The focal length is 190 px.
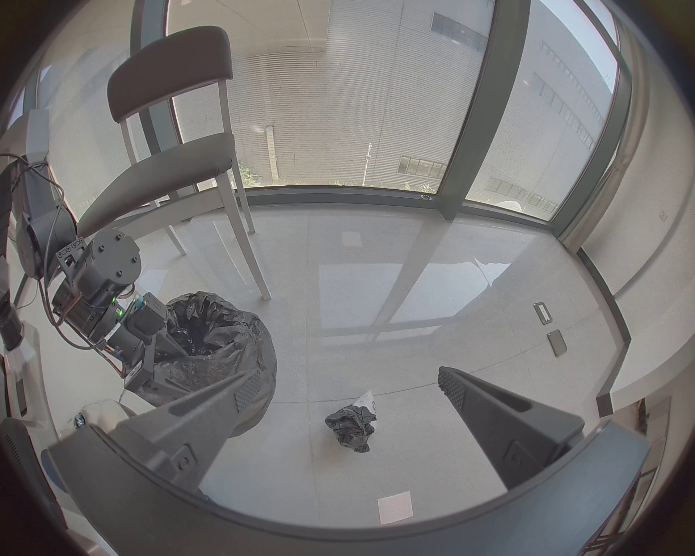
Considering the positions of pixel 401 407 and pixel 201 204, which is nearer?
pixel 201 204

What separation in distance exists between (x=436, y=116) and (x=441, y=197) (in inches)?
18.27

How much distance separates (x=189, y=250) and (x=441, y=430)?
1.15 m

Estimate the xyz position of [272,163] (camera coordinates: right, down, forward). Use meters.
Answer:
(-0.378, -0.576, 0.821)

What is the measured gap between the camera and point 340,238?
0.81 m

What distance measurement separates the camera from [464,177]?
0.81 metres

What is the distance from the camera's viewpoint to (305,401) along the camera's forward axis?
1.400ft

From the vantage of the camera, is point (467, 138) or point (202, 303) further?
point (467, 138)

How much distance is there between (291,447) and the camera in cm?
35.2

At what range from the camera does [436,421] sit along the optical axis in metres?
0.41

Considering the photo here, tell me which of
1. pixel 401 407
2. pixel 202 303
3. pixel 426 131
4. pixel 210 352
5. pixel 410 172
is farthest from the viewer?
pixel 410 172

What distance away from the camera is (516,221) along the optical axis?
114.4cm

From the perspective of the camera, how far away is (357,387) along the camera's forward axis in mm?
461

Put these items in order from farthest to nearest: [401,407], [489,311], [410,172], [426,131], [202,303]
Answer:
1. [410,172]
2. [426,131]
3. [489,311]
4. [401,407]
5. [202,303]

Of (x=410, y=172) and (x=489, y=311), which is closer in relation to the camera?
(x=489, y=311)

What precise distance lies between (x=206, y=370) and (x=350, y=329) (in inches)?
15.77

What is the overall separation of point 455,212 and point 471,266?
0.38 metres

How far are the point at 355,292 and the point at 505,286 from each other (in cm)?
73.7

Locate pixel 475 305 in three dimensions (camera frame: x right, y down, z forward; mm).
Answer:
(512, 110, 653)

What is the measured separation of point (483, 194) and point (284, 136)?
4.117 ft

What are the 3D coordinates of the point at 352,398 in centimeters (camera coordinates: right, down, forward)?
(1.4, 31.8, 44.1)

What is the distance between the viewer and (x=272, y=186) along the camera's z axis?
91.9 centimetres

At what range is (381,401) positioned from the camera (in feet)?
1.44
